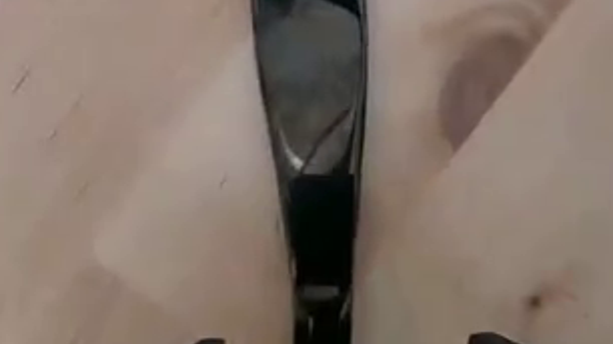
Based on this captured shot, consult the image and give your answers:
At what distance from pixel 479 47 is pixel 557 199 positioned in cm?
3.2

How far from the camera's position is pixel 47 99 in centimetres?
12.4

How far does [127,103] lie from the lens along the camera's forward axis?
0.124 m

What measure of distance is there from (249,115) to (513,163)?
5.0 cm

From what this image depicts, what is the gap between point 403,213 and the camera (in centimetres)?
12.1

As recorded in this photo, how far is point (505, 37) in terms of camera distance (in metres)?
0.125

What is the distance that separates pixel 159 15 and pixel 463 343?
84 mm

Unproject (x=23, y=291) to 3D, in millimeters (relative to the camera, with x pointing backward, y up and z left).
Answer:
(-120, -23, 54)

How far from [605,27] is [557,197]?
0.033 m

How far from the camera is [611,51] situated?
0.408 feet

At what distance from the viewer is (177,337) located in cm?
11.9

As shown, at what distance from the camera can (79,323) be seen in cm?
11.9

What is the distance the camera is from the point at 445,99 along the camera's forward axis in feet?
0.405

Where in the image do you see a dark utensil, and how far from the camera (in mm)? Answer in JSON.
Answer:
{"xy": [309, 87], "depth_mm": 123}

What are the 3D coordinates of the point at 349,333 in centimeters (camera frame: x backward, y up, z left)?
(-11.8, -3.0, -0.8)
